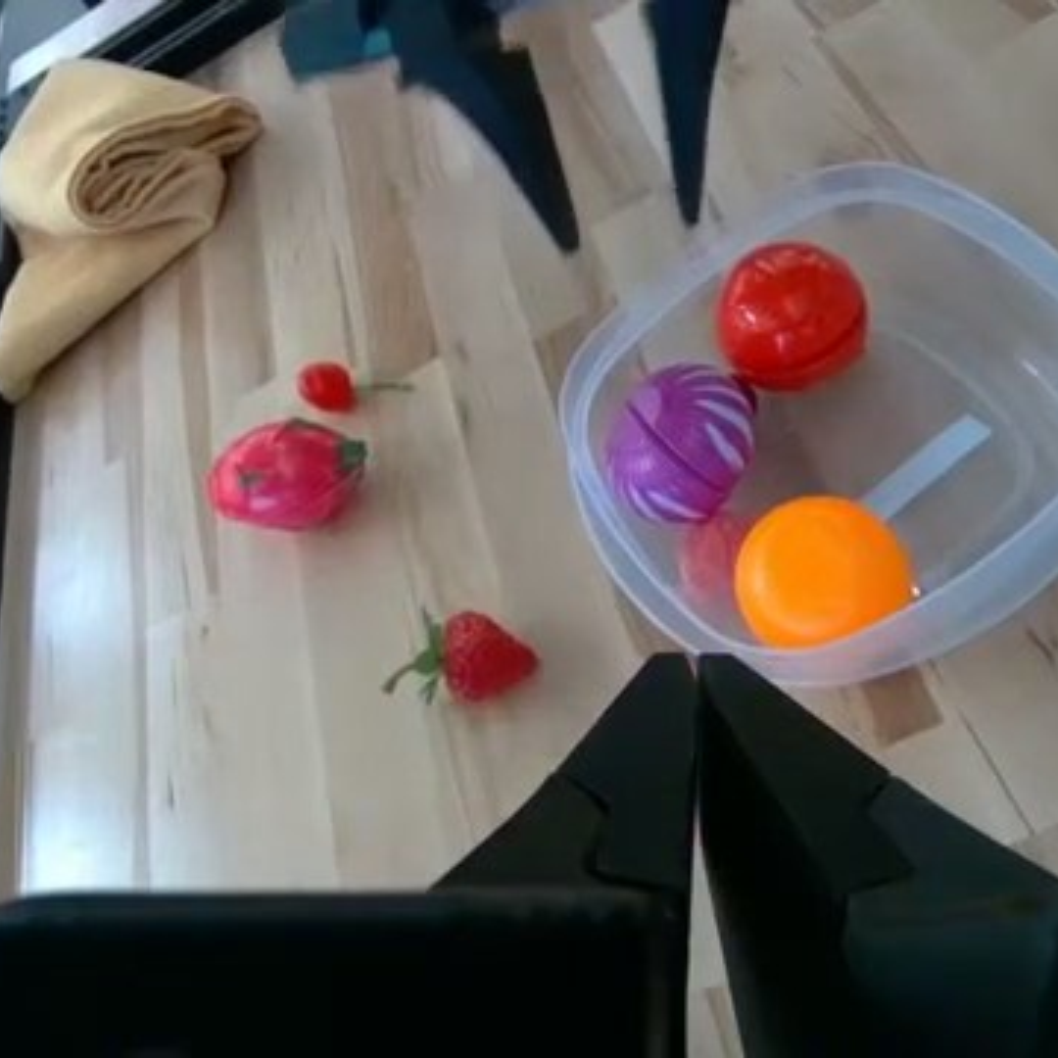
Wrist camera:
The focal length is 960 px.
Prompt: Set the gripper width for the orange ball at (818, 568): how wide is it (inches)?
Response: Around 2.0in across.

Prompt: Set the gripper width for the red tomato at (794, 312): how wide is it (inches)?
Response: Around 2.0in across.

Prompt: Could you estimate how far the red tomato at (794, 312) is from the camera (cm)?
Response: It's about 31.8cm away.

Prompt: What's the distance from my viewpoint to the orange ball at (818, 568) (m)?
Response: Somewhere near 0.275m.

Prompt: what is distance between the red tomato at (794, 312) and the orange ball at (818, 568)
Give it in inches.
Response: Best guess: 3.7in.

